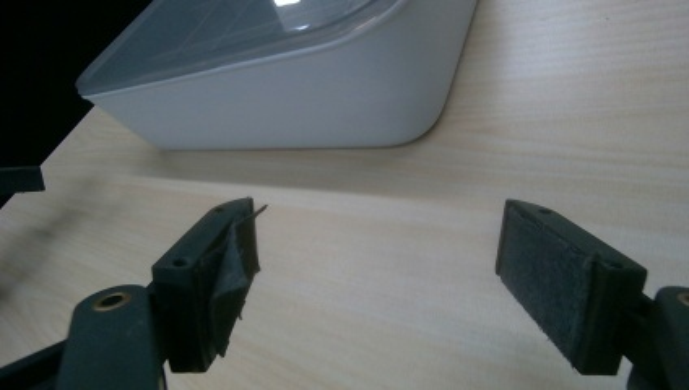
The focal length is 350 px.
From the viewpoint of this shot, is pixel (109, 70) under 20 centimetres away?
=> No
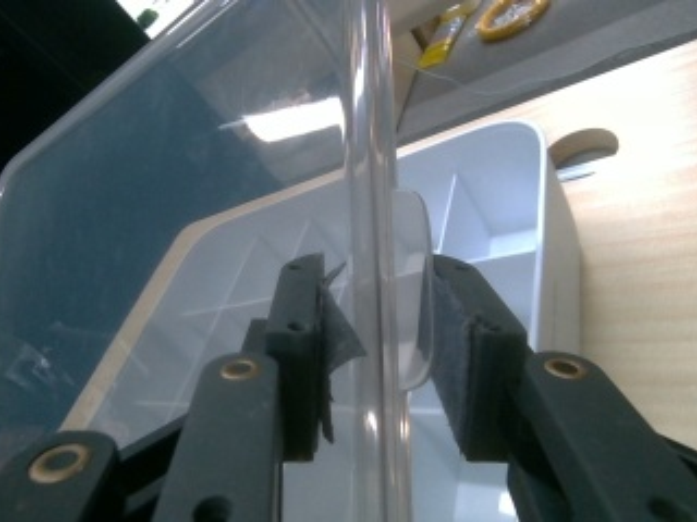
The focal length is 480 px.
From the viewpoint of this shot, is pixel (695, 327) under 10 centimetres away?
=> No
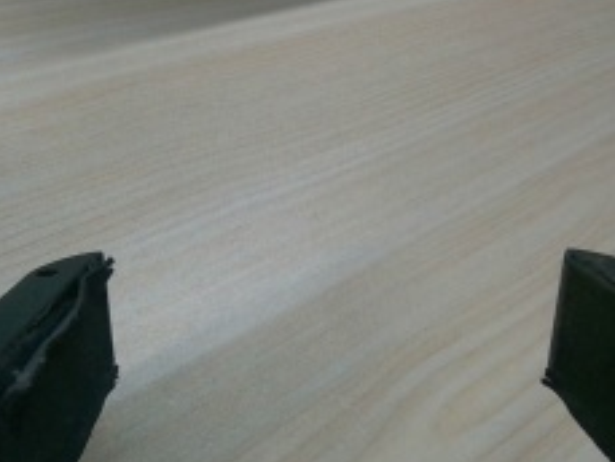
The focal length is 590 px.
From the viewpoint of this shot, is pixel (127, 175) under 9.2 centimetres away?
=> No
